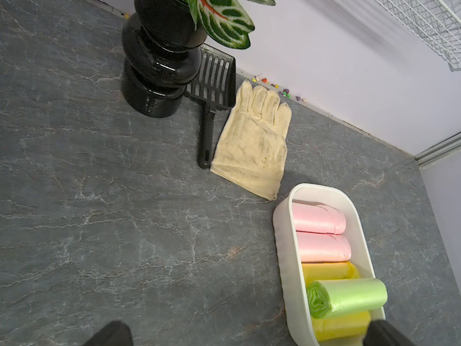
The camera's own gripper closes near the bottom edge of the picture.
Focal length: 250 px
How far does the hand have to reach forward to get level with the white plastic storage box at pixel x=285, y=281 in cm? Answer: Approx. 22.6 cm
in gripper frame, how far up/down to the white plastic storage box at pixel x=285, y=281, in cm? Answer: 20.2 cm down
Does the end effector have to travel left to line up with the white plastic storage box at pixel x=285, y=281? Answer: No
